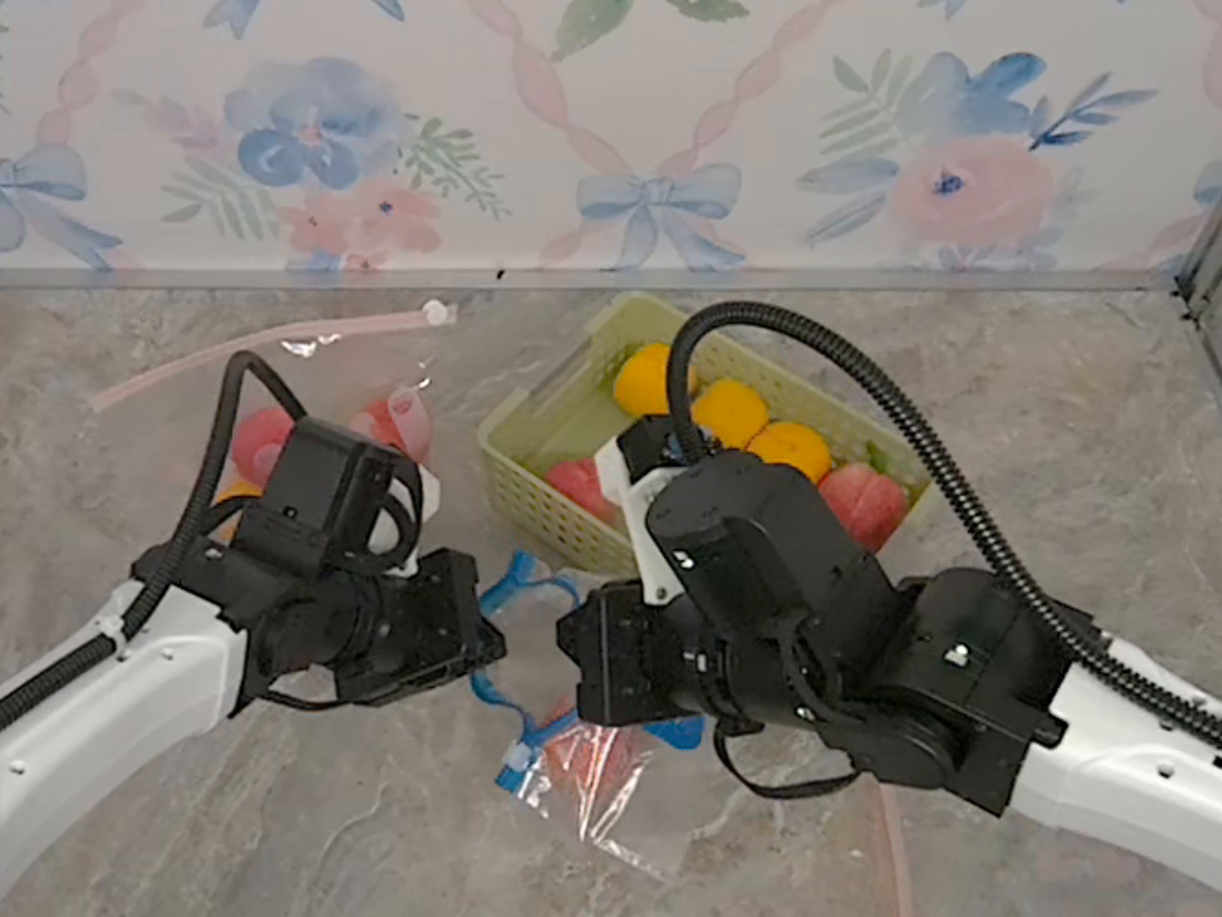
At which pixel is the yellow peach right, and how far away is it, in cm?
(791, 445), 104.1 cm
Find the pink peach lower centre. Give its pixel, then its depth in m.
(266, 432), 0.970 m
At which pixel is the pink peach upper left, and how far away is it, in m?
(571, 484), 1.007 m
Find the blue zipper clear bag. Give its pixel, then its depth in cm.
(602, 784), 76.0 cm
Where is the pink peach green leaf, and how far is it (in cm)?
(597, 756), 75.6 cm
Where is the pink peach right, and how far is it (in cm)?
(871, 507), 100.1 cm
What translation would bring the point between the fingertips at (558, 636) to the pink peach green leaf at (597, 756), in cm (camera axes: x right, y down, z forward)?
2.2, 6.8, 0.8
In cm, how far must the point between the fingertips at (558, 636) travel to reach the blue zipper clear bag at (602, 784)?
8.9
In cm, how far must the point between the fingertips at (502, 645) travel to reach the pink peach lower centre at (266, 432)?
23.9
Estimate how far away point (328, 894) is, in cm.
88.3
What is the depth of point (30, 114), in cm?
113.3
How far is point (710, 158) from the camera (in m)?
1.17
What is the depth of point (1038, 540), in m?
1.06
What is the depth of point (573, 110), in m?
1.13
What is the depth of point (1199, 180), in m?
1.18
